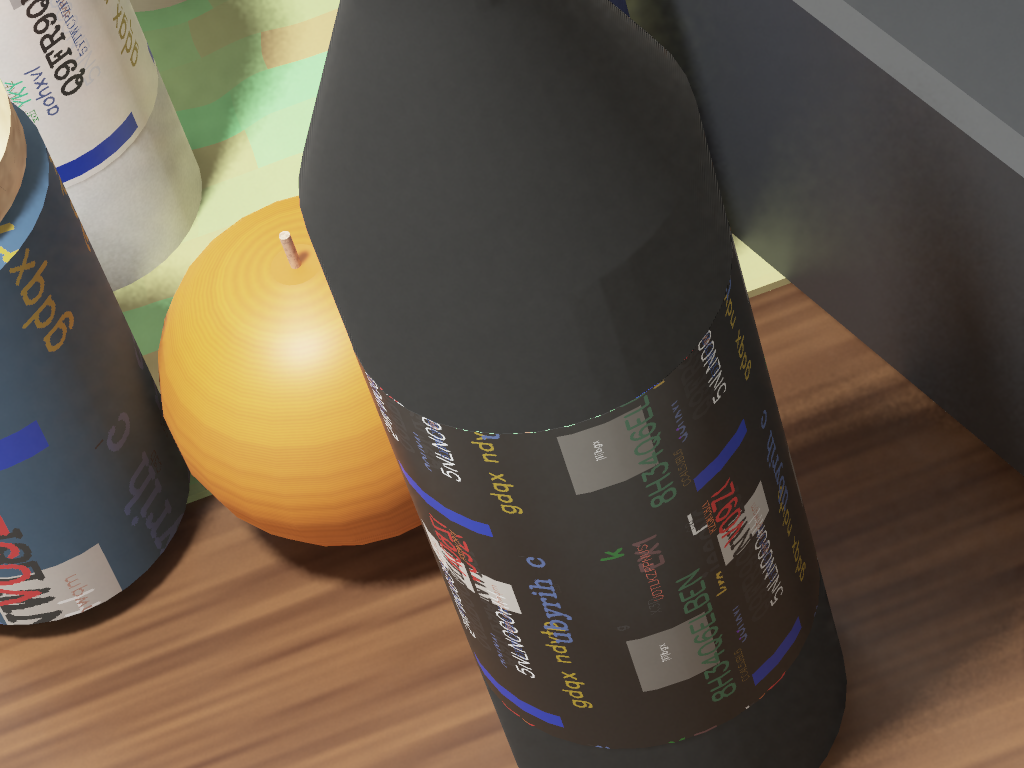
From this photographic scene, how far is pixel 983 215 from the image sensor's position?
82.2cm

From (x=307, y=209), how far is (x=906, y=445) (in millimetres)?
222

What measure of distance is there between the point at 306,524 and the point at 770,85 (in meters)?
0.141

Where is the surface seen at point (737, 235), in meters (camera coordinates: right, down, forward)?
(0.054, -0.036, 0.956)

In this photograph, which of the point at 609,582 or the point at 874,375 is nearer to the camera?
the point at 609,582

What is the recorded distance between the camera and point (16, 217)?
84.4cm

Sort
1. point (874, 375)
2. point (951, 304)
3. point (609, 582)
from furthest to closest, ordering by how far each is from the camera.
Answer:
point (874, 375) → point (951, 304) → point (609, 582)

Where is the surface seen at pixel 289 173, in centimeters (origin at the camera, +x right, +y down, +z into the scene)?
(-5.6, -5.3, 100.1)

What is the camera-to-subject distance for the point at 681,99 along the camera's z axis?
73.1 cm

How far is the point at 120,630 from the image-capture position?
3.041ft

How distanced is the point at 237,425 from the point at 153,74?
12.8cm

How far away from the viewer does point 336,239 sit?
0.727 meters

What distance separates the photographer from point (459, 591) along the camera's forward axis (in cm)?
81.1

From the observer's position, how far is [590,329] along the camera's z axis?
0.725 m

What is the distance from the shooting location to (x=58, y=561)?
0.906 metres

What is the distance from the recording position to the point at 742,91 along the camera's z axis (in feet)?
2.929

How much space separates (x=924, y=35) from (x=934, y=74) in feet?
0.550

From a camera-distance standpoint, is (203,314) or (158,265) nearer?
(203,314)

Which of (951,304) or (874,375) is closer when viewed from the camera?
(951,304)

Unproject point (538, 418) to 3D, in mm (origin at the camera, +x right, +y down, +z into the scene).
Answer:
(5, 6, 741)

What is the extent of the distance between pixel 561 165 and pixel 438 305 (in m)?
0.035

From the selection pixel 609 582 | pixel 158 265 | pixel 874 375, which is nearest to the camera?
pixel 609 582

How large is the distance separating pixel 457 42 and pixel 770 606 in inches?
6.82
